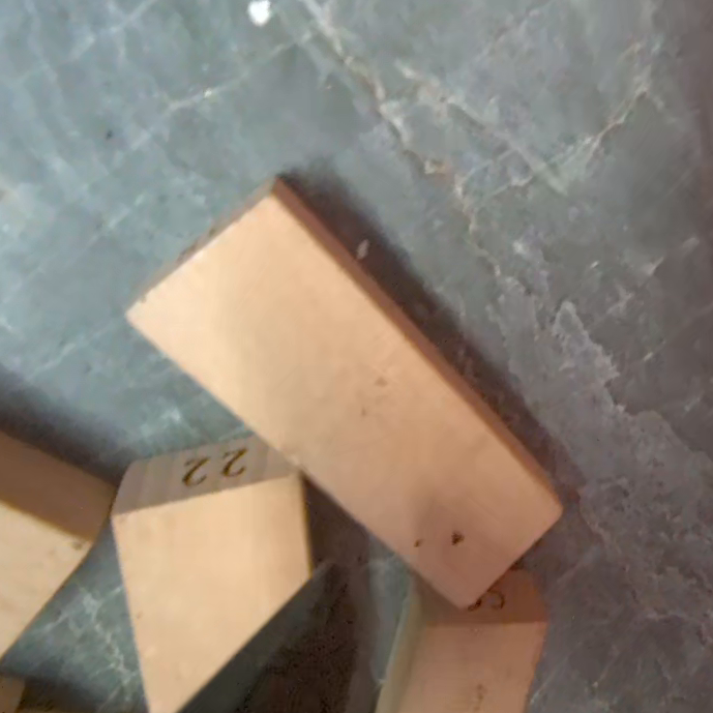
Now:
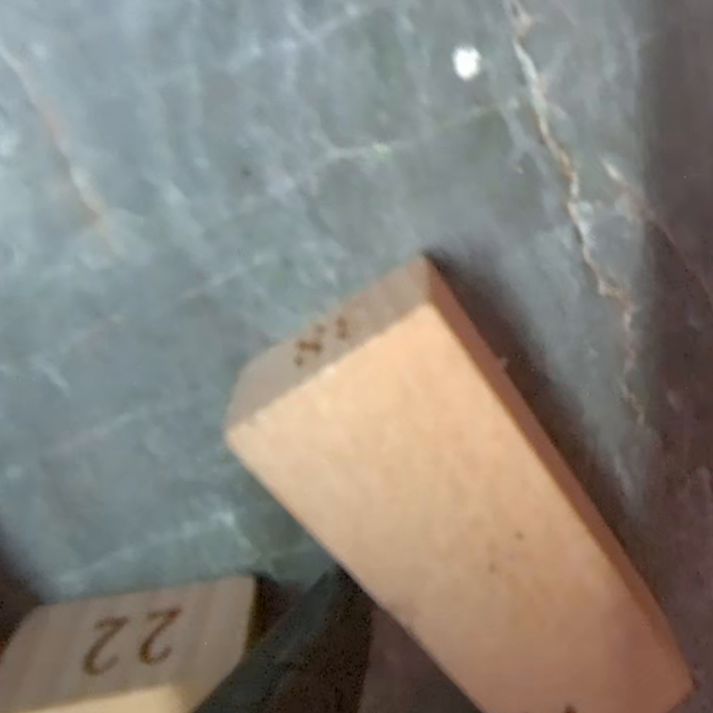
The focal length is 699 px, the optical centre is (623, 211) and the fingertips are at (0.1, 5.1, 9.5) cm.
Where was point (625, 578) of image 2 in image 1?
[480, 415]
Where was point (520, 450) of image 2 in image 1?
[366, 308]
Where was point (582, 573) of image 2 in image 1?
[442, 412]
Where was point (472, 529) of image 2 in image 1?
[340, 379]
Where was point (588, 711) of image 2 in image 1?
[473, 535]
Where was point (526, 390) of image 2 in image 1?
[382, 262]
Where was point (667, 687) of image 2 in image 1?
[543, 508]
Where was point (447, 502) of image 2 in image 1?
[314, 357]
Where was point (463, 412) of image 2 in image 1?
[313, 279]
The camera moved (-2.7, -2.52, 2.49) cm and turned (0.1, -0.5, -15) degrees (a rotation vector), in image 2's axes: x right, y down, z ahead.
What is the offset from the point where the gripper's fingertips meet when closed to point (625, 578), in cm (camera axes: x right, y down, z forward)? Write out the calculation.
In image 1: (480, 415)
Lens distortion: small
Corrected for the turn = (480, 415) rotated by (-0.1, 0.5, 15) degrees = (438, 373)
Parallax in y = 373 - 578 = -205 px
Pixels from centre = 373 - 211 = 162 px
Depth = (focal length · move down - pixels from centre · move ahead) / parallax = (699 · (-2.52) - 162 · 2.49) / (-205) = (-1761.48 - 403.38) / (-205) = -2164.86 / (-205) = 10.6 cm
Right of the camera ≈ 0.0 cm
Down from the camera ≈ 5.2 cm
Offset = (right, down, depth) - fingertips = (0.0, 5.2, 10.6) - (0.1, 5.1, 9.5) = (-0.1, 0.1, 1.1) cm
Between the fingers? maybe
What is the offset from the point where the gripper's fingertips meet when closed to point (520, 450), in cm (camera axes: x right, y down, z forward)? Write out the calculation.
In image 1: (366, 308)
Lens distortion: small
Corrected for the turn = (366, 308) rotated by (-0.1, 0.5, 15) degrees = (356, 240)
Parallax in y = 240 - 450 = -210 px
Pixels from centre = 240 - 211 = 29 px
Depth = (focal length · move down - pixels from centre · move ahead) / parallax = (699 · (-2.52) - 29 · 2.49) / (-210) = (-1761.48 - 72.21) / (-210) = -1833.69 / (-210) = 8.7 cm
Right of the camera ≈ -1.3 cm
Down from the camera ≈ 2.8 cm
Offset = (right, down, depth) - fingertips = (-1.3, 2.8, 8.7) - (0.1, 5.1, 9.5) = (-1.4, -2.3, -0.8) cm
Between the fingers? no
